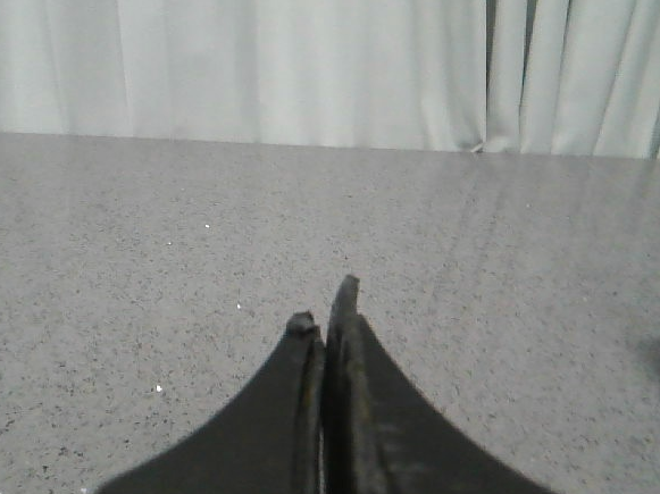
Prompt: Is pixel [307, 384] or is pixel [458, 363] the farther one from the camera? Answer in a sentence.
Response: Looking at pixel [307, 384] and pixel [458, 363], the one further back is pixel [458, 363].

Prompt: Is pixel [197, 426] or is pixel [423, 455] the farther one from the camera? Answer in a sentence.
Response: Looking at pixel [197, 426] and pixel [423, 455], the one further back is pixel [197, 426].

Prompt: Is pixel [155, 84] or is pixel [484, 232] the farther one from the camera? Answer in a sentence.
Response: Looking at pixel [155, 84] and pixel [484, 232], the one further back is pixel [155, 84].

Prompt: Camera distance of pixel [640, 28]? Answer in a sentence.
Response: Pixel [640, 28] is at a depth of 77.6 cm.

